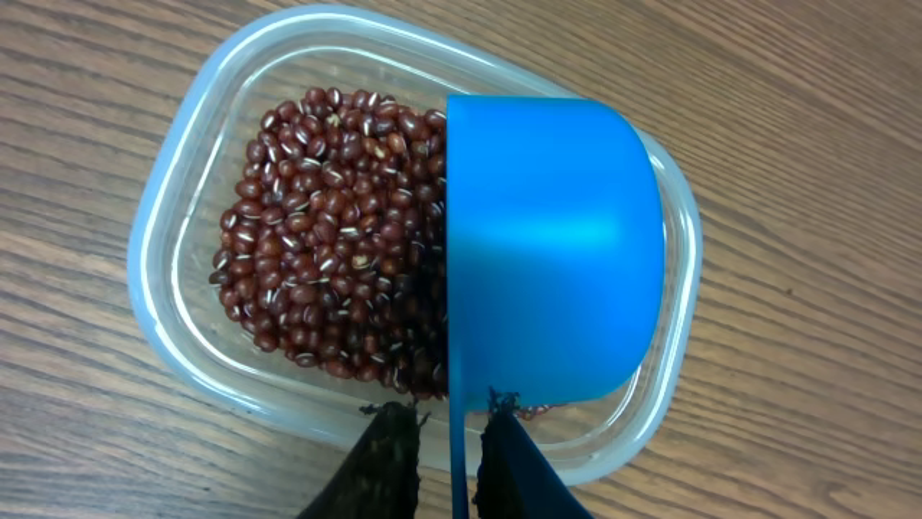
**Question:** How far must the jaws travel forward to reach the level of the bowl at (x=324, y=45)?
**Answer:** ~73 millimetres

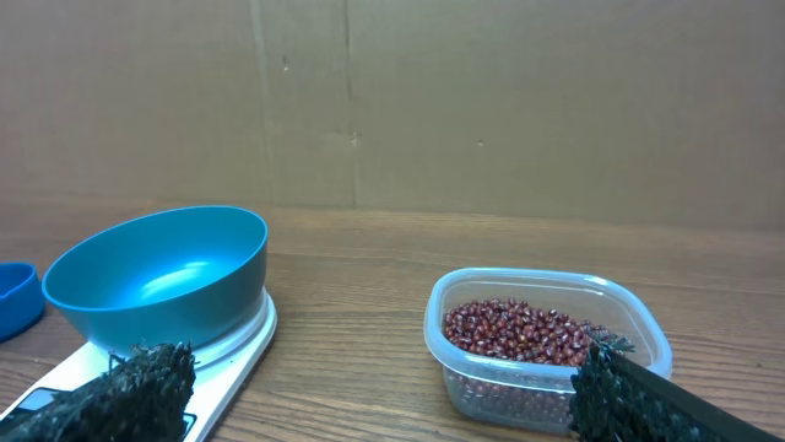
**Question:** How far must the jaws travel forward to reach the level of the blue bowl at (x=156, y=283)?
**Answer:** ~252 millimetres

